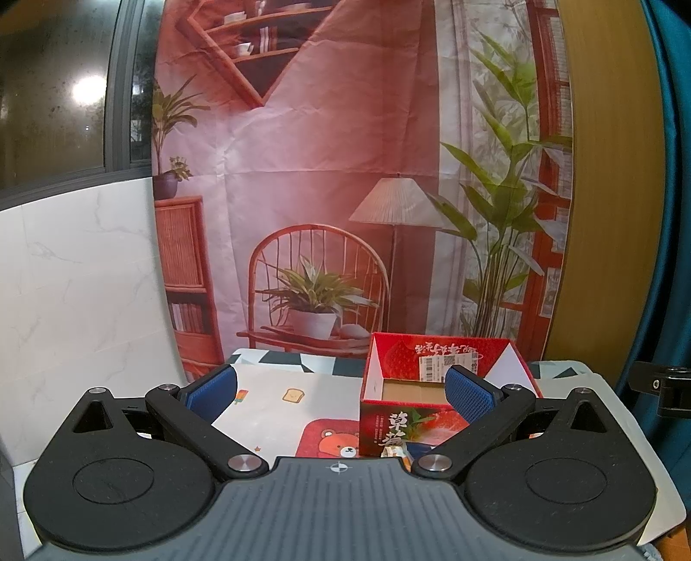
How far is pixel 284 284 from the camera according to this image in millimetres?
915

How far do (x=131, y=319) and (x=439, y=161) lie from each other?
1.181 m

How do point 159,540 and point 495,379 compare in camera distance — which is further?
point 495,379

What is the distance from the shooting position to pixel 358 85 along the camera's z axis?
2.274ft

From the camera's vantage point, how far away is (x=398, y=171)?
0.757 meters

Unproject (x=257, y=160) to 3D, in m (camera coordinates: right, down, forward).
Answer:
(-0.223, -0.352, 0.802)

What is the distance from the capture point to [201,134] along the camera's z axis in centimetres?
79.5

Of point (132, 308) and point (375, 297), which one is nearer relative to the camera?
point (375, 297)

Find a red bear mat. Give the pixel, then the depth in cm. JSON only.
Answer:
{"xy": [333, 440], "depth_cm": 54.6}

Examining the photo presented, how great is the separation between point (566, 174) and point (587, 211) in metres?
0.114

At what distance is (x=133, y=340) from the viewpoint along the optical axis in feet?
3.537

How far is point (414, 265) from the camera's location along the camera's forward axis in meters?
0.838

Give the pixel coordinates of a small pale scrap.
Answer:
[396,450]

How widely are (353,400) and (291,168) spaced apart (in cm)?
59.0

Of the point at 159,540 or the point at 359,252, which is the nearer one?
the point at 159,540

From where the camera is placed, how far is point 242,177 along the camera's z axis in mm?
824

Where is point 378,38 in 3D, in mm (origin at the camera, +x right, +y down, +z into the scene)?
(98, -645, 634)

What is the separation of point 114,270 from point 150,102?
0.713 m

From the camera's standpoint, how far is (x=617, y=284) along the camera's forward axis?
0.640m
